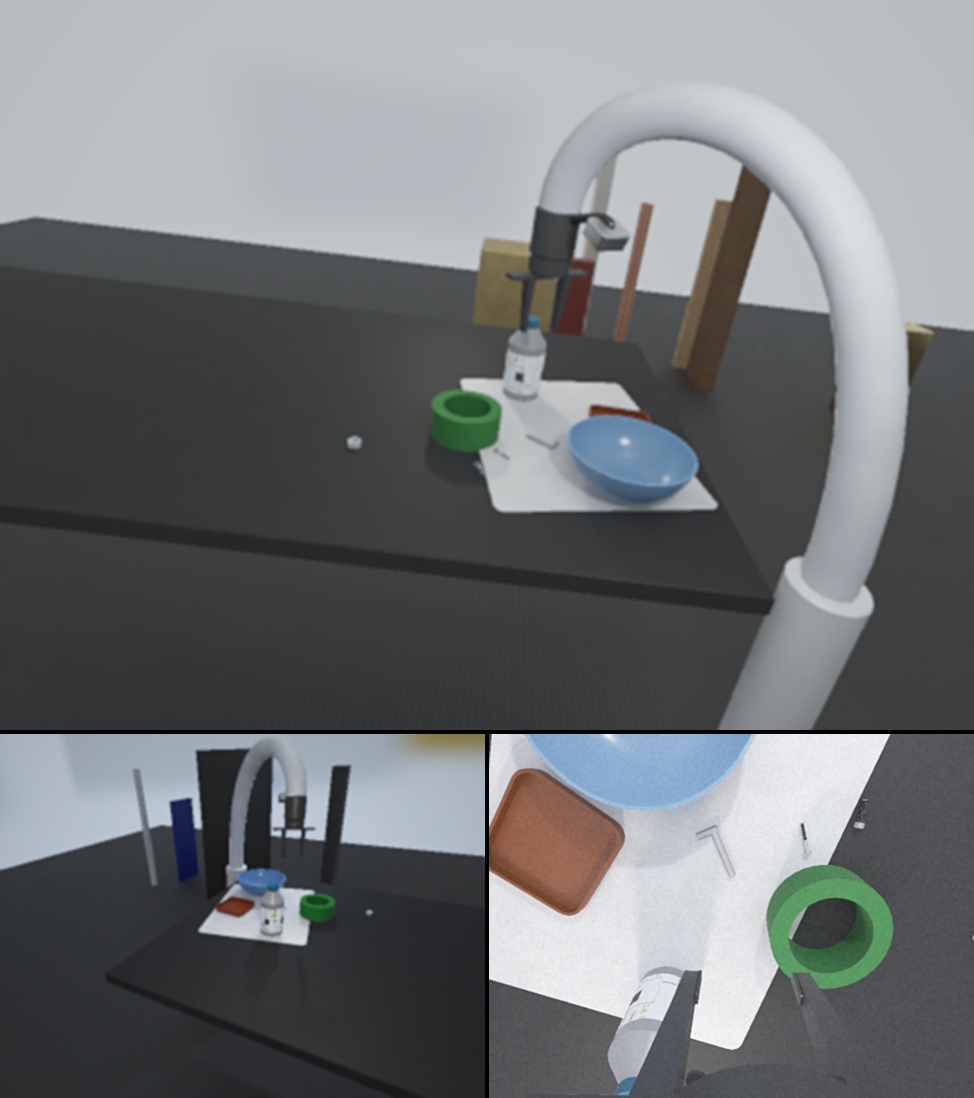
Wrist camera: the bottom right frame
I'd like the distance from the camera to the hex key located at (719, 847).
32.5 cm.

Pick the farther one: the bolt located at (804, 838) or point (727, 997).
Point (727, 997).

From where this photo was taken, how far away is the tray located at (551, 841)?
32.9 cm.

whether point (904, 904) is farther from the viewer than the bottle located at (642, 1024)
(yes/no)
Yes.

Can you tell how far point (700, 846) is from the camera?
33.1 cm.

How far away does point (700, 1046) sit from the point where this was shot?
42.7 cm.

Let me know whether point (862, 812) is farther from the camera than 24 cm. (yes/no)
Yes.

